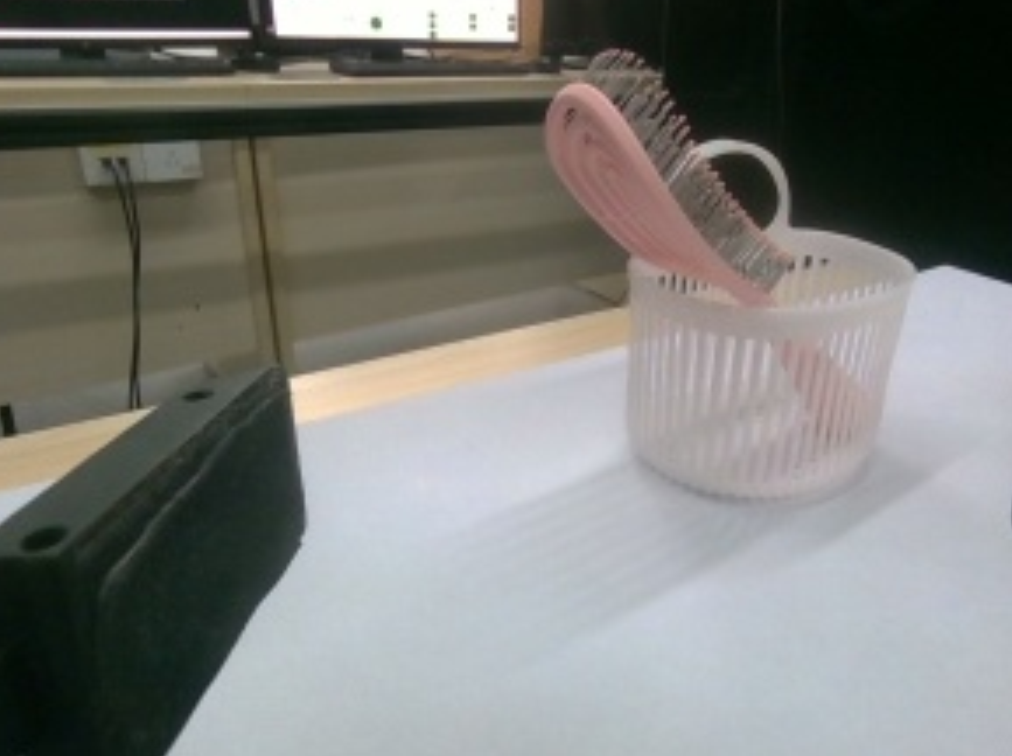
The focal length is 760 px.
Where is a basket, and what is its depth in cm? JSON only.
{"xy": [754, 379], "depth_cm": 30.1}
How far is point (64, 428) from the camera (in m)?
0.40
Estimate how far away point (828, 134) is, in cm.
158.9
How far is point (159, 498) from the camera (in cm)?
6.6
